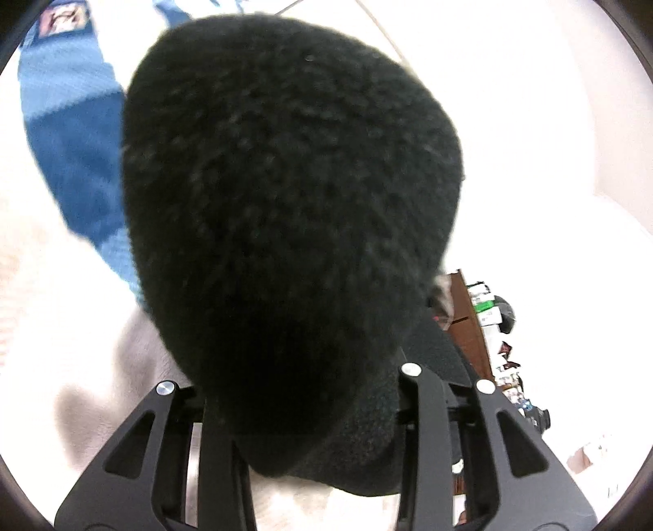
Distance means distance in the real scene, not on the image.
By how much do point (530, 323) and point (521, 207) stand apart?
103.0 centimetres

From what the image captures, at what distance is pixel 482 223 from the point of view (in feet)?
5.894

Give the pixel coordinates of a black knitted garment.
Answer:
(294, 213)

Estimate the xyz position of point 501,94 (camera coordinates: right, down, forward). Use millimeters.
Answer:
(1259, -1210, 1146)

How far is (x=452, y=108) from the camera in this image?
51.83 inches

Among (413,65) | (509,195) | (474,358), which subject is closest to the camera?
(474,358)

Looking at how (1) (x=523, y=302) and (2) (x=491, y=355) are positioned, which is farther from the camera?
(1) (x=523, y=302)

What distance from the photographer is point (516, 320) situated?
1.245 meters

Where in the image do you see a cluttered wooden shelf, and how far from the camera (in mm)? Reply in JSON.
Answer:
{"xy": [473, 322], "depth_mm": 1108}

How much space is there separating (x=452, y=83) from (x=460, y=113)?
0.751 ft

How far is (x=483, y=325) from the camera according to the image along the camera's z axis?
1.108m

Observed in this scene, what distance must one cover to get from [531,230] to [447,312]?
6.356 ft

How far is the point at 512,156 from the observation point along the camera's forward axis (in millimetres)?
1397

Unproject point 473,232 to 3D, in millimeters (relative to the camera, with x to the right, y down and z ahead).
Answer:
(1261, -257, 1865)

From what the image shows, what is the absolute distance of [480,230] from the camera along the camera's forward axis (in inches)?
72.59

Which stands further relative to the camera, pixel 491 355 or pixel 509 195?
pixel 509 195

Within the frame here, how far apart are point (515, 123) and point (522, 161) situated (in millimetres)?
317

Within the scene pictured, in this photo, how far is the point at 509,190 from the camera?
1560 mm

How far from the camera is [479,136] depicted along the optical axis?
1388 mm
